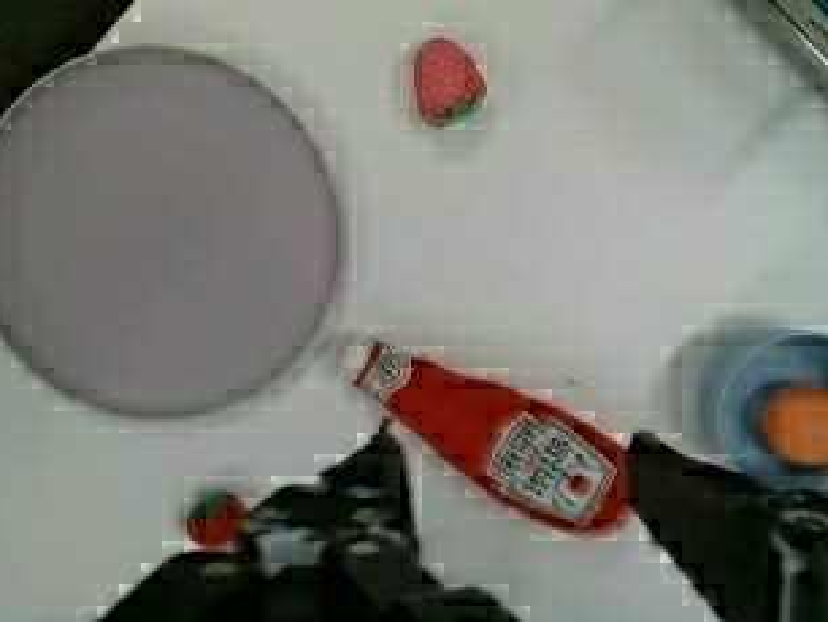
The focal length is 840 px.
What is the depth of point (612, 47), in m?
0.610
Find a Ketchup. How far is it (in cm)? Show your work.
Pixel: (499, 436)
Endpoints: (474, 480), (518, 393)
Size in pixels = sqrt((518 - 474)^2 + (480 - 393)^2) = 97 px
True size: about 6.5 cm
Distance from the camera = focal length * true size / size in pixels = 840 * 6.5 / 97 = 56.3 cm
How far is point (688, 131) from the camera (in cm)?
61.1
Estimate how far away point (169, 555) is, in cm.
59.7
